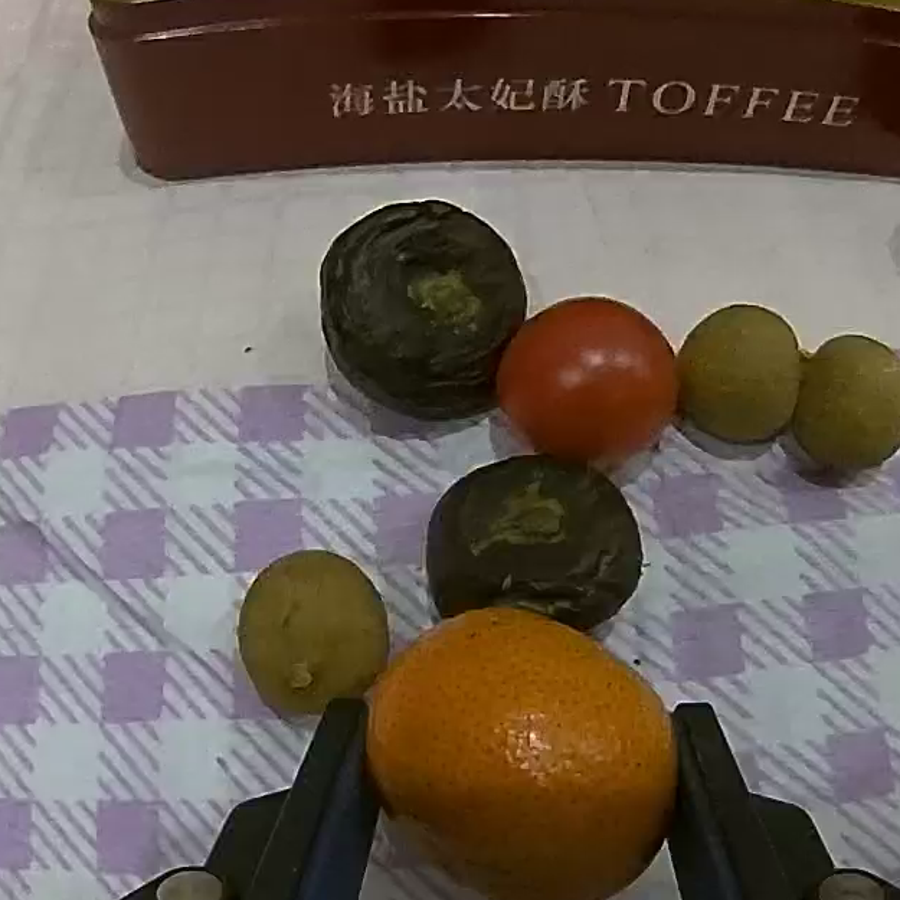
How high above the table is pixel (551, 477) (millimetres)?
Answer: Roughly 19 millimeters.
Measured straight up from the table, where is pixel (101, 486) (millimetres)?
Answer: Roughly 0 millimeters.
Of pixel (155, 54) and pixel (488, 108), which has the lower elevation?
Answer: Pixel (488, 108).
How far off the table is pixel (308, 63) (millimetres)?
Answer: Roughly 30 millimeters.
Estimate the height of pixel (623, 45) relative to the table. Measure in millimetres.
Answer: Roughly 34 millimeters.
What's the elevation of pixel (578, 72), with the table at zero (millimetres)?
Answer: Roughly 26 millimeters.
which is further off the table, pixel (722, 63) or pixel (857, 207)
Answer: Pixel (722, 63).
